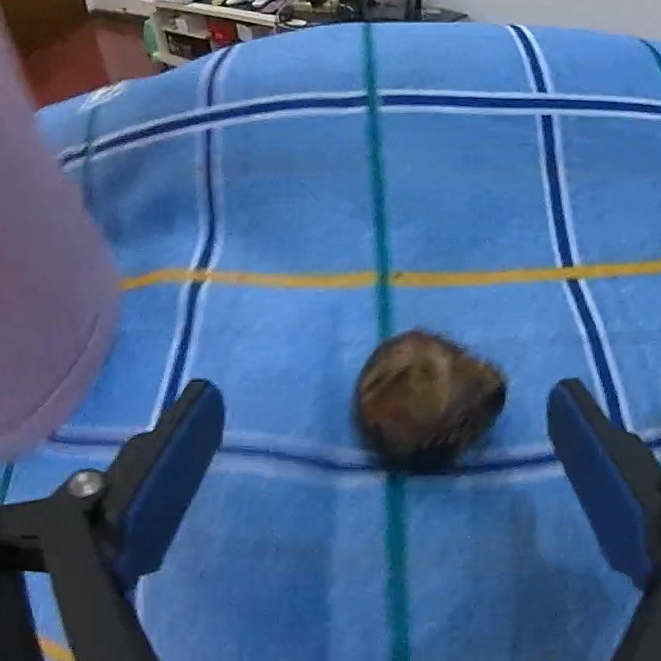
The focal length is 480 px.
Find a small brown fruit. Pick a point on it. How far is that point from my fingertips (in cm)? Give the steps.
Where the fingertips would meet: pixel (383, 383), depth ~ 13.1 cm
Small brown fruit: pixel (428, 400), depth ~ 12.7 cm
Ahead = object depth - fingertip depth = 12.7 - 13.1 = -0.4 cm
Right of the fingertips ~ 1.3 cm
Down from the fingertips ~ 0.4 cm
Total distance = sqrt(ahead**2 + right**2 + down**2) = sqrt((-0.4)**2 + 1.3**2 + 0.4**2) = 1.4 cm
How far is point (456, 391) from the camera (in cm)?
13.0
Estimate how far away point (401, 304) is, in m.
0.181
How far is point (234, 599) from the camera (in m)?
0.106
